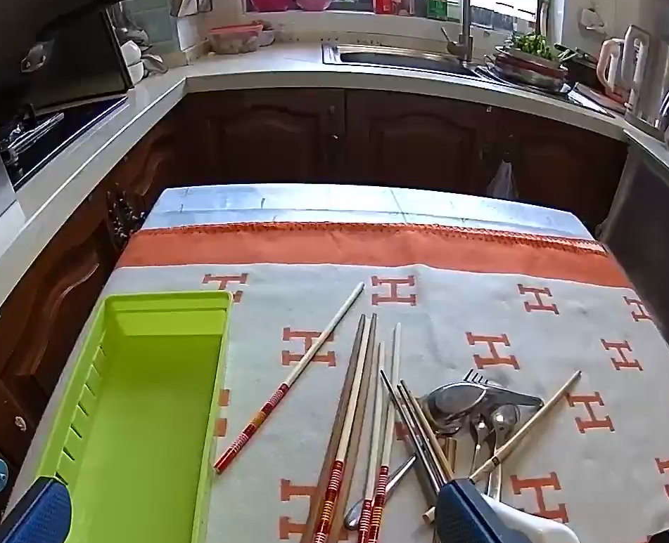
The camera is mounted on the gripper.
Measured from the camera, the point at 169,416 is 302 mm away.
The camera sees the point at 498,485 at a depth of 274 mm.
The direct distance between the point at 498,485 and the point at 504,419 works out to 56 mm.
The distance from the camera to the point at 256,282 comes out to 440 mm.
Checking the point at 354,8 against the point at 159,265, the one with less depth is the point at 159,265.
